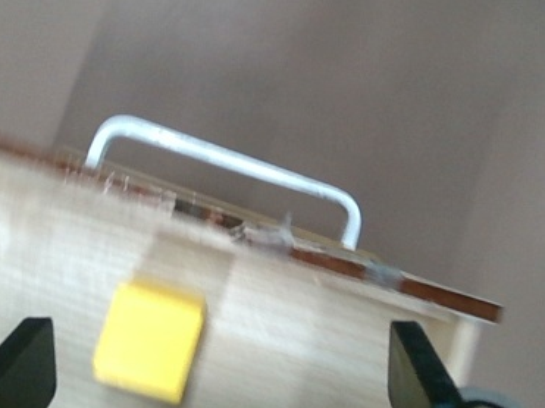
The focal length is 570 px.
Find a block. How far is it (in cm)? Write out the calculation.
Position in the image: (149, 339)
Edges: (132, 393), (166, 285)
Size in the image = √((166 − 132)² + (393 − 285)²) = 113 px
Physical size ≈ 6.0 cm
Depth = focal length × physical size ÷ size in the image = 570 × 6.0 ÷ 113 = 30.3 cm
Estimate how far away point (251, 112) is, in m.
0.483
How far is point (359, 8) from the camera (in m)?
0.490
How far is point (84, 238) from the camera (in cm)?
33.8
